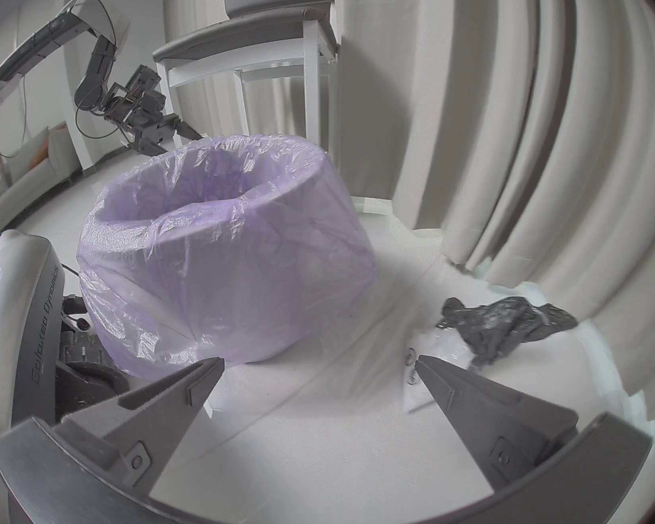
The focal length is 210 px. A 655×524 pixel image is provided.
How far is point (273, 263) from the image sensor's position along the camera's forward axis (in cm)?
12.5

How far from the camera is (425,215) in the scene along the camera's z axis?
16.80 inches

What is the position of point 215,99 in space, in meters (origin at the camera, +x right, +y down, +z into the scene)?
(-0.653, -0.956, 0.911)

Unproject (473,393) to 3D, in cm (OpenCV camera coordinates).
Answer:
(5.0, 4.5, 5.5)

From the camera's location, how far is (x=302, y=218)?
0.128 m

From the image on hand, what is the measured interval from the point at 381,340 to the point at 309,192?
25.2 centimetres

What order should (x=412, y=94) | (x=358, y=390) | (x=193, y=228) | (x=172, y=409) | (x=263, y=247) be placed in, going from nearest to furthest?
(x=172, y=409) → (x=193, y=228) → (x=263, y=247) → (x=358, y=390) → (x=412, y=94)

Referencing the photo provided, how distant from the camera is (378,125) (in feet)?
1.380

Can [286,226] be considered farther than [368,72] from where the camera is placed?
No

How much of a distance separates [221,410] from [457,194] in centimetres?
56.2

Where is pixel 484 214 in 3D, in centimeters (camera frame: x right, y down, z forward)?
(25.9, -7.7, 28.8)

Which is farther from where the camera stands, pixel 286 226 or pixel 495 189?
pixel 495 189

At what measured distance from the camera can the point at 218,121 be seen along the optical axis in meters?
1.026

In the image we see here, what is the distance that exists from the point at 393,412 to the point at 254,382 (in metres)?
0.187

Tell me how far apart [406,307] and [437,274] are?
114 mm

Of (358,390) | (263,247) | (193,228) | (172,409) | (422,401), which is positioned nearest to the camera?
(172,409)

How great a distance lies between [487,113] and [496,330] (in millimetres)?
298

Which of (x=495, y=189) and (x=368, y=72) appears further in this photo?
(x=368, y=72)

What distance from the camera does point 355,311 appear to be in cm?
33.4

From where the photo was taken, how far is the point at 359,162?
49.6 centimetres

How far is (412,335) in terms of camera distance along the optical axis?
11.80 inches

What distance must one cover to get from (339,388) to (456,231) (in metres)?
0.328

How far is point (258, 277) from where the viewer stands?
12.3 centimetres
